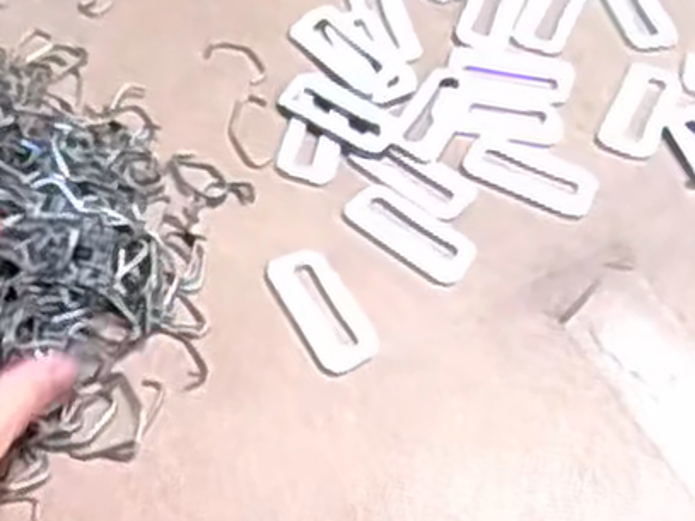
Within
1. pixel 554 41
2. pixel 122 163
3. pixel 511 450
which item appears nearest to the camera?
pixel 511 450

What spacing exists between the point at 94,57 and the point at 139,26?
29 millimetres

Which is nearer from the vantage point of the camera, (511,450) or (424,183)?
(511,450)

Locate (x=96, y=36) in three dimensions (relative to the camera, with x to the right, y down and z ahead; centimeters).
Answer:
(-12.5, -11.1, 60.5)

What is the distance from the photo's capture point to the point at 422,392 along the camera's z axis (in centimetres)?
50.7

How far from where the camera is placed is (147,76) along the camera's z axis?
592mm

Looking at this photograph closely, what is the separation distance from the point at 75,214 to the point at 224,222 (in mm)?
69

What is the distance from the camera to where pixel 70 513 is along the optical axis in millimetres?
463

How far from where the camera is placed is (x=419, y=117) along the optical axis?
59.0 centimetres

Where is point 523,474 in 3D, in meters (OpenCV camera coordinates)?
(0.069, 0.083, 0.490)

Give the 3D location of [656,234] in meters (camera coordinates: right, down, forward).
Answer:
(0.139, -0.012, 0.565)

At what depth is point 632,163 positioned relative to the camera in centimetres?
58.6

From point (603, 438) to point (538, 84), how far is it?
0.19m

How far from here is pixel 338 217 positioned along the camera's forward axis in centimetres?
55.4

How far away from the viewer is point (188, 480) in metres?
0.48

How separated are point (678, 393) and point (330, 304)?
14.8 centimetres

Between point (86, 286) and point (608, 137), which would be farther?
point (608, 137)

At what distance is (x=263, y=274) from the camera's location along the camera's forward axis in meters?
0.53

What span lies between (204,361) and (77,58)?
18.2cm

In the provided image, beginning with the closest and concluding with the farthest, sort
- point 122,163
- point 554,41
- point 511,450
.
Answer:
1. point 511,450
2. point 122,163
3. point 554,41

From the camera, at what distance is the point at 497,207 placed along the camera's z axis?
56.2 centimetres
